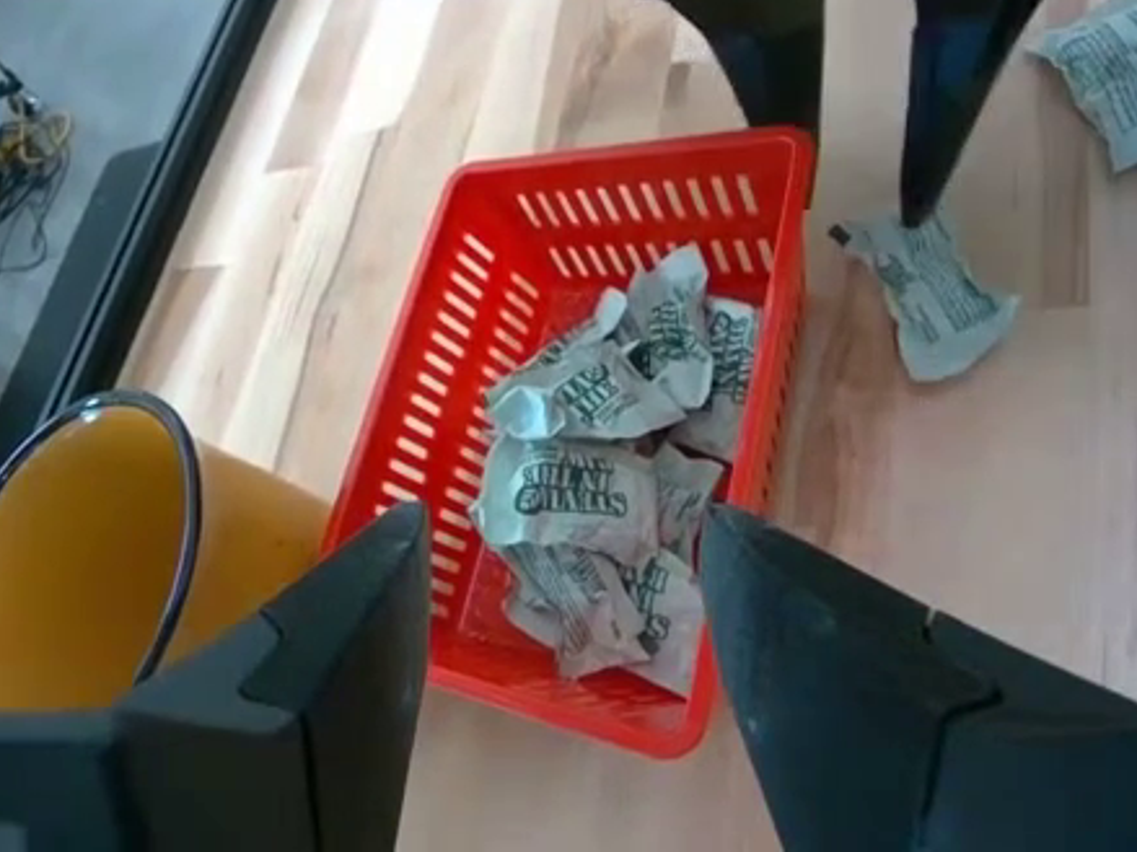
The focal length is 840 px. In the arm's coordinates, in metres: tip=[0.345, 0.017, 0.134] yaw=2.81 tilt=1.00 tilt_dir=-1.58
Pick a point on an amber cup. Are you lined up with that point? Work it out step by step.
Amber cup: pixel (73, 571)
Spot straight below the gripper: (774, 725)
Offset right in the image ≈ -0.200 m
Offset up in the image ≈ 0.056 m
Image right, in the arm's axes = (cos(yaw), sin(yaw)) = (cos(2.81), sin(2.81)) = (-0.946, 0.326)
Image up, in the arm's axes = (-sin(yaw), cos(yaw)) = (-0.326, -0.946)
Move = offset right × image right + offset up × image up = -0.200 × (-0.946, 0.326) + 0.056 × (-0.326, -0.946) = (0.171, -0.118) m
Goal = tip + move = (0.345, 0.017) + (0.171, -0.118) = (0.516, -0.101) m
Length of the move = √(0.171² + (-0.118)²) = 0.208 m
Lined up (within 0.02 m)? 0.208 ≥ 0.02, so no
